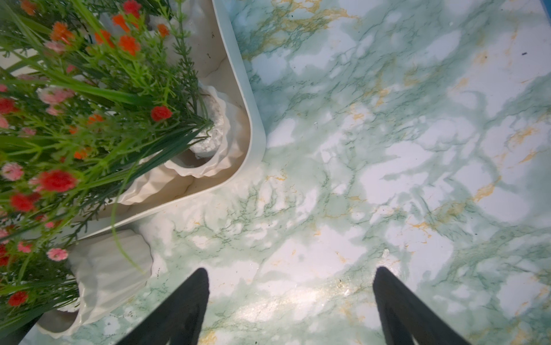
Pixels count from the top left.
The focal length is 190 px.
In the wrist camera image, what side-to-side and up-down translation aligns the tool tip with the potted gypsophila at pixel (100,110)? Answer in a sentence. To face the potted gypsophila at pixel (100,110) head-on, the hand should translate 110 mm left and 66 mm up.
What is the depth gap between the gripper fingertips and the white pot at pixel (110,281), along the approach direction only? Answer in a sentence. Along where the gripper points, the separation between its tips and the white pot at pixel (110,281) is 80 mm.
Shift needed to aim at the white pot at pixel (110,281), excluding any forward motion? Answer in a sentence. The planar move that aligns the end effector with the white pot at pixel (110,281) is 204 mm left and 118 mm down.
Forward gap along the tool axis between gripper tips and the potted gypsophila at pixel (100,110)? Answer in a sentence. Projected onto the approach axis, the distance from the fingertips to the potted gypsophila at pixel (100,110) comes to 51 mm.
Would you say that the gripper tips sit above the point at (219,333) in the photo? Yes.
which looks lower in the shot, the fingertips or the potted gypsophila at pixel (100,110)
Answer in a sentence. The fingertips are lower in the shot.
